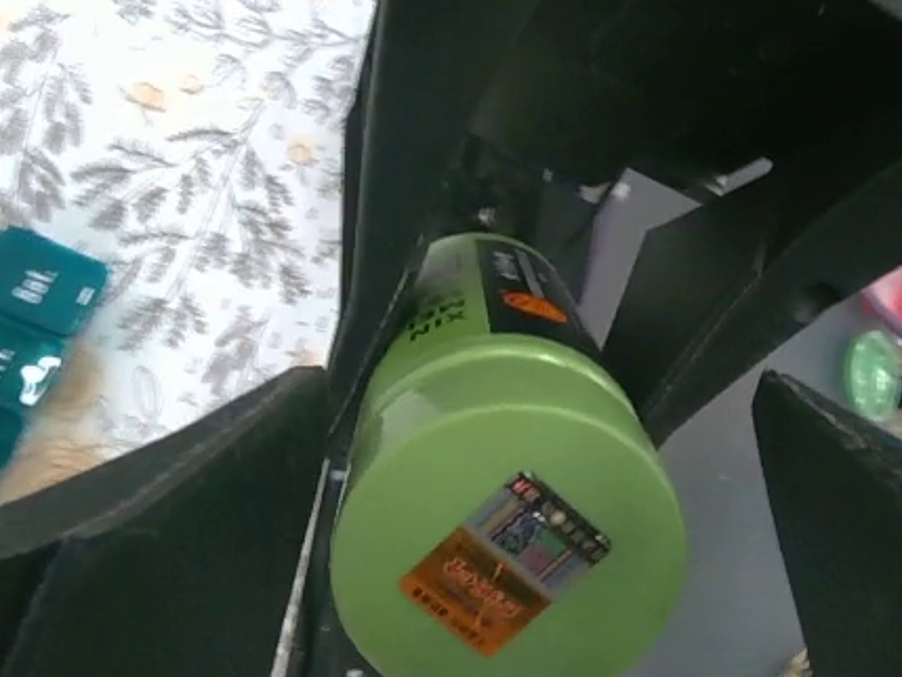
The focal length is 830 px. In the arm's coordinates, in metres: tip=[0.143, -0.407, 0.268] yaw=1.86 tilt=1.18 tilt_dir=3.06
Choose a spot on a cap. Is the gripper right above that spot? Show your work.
Cap: at (505, 558)
Going straight down, the gripper lands at: (541, 388)
Gap right in the picture ≈ -0.025 m
Gap up in the picture ≈ -0.025 m
Picture right, in the arm's axes = (cos(yaw), sin(yaw)) = (cos(1.86), sin(1.86)) = (-0.285, 0.958)
Picture up, in the arm's axes = (-sin(yaw), cos(yaw)) = (-0.958, -0.285)
Move = gap right · picture right + gap up · picture up = -0.025 · (-0.285, 0.958) + (-0.025) · (-0.958, -0.285) = (0.031, -0.017) m
Target = tip + move = (0.143, -0.407) + (0.031, -0.017) = (0.174, -0.424) m
Distance to move = √(0.031² + (-0.017)²) = 0.035 m
Lined up (within 0.02 m)? 0.035 ≥ 0.02, so no
